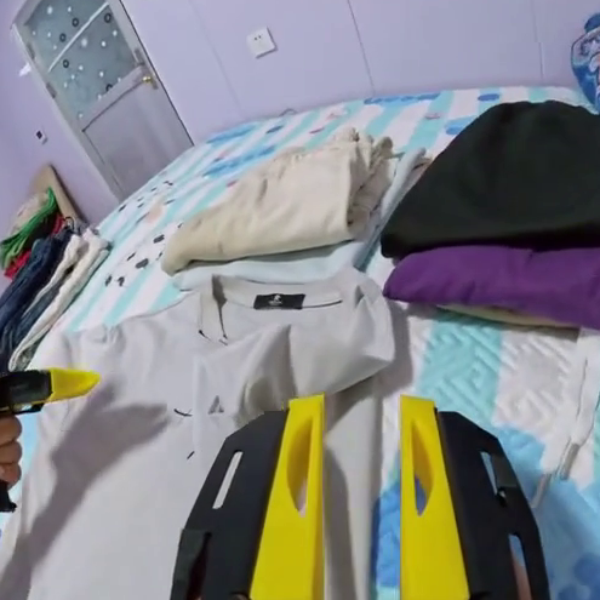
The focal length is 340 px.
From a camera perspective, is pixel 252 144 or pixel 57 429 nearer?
pixel 57 429

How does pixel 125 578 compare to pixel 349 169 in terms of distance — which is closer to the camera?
pixel 125 578

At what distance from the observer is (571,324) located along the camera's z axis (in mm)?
211

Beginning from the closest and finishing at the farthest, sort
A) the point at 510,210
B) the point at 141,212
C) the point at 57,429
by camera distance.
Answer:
the point at 510,210 < the point at 57,429 < the point at 141,212

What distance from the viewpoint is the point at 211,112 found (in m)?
1.519

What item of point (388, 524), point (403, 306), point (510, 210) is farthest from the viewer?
point (403, 306)

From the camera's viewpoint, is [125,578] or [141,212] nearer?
[125,578]

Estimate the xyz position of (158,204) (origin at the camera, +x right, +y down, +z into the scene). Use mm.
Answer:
(-434, -307, 1021)

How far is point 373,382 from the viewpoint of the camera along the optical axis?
10.66 inches

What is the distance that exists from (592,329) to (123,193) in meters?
2.560

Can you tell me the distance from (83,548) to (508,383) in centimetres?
44.9

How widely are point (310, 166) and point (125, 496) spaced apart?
0.481 m

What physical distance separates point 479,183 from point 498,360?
0.554 ft

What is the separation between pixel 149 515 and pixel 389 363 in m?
0.261

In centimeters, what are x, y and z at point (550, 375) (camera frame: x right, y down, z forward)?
(19.5, 4.8, 21.3)

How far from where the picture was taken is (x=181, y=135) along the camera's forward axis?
1.683 m

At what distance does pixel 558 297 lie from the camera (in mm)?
211

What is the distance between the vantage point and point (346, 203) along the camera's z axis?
38.6 centimetres

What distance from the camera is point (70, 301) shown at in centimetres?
77.4

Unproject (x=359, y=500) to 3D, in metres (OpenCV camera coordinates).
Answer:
(0.038, 0.135, 0.201)

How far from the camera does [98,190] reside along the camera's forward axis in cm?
223.5

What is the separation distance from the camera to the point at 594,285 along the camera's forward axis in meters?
0.196

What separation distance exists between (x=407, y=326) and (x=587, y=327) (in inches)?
6.17
